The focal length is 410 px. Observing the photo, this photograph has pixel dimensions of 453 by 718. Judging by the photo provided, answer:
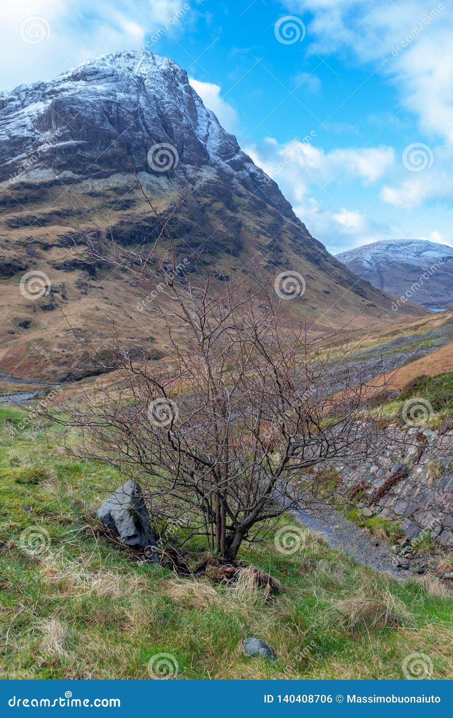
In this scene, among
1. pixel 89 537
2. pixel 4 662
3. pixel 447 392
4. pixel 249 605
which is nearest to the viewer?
pixel 4 662

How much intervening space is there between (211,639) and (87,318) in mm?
56960

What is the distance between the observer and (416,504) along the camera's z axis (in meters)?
9.92

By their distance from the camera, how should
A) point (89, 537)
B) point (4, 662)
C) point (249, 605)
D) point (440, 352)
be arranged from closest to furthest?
1. point (4, 662)
2. point (249, 605)
3. point (89, 537)
4. point (440, 352)

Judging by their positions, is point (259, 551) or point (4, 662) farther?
point (259, 551)

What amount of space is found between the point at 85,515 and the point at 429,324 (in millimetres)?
37472

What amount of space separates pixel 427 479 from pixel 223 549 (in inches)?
273

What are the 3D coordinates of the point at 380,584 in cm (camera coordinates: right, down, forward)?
(210, 308, 566)

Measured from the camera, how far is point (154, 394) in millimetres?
5133

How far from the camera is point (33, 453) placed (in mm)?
8188

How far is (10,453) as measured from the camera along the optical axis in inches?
294

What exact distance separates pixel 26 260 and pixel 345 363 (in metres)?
81.3

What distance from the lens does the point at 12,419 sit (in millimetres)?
14273

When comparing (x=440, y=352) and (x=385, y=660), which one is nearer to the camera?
(x=385, y=660)

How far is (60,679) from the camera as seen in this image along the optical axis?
8.97ft

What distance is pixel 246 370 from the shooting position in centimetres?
511

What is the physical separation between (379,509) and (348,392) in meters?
7.36

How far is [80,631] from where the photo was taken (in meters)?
3.20

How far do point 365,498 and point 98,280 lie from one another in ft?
248

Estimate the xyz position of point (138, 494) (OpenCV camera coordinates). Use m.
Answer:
(-1.08, 1.66, 5.06)

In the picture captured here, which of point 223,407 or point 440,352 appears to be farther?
point 440,352

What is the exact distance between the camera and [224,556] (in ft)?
17.5

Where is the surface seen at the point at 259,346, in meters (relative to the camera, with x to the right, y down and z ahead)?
(0.37, -0.13, 4.62)
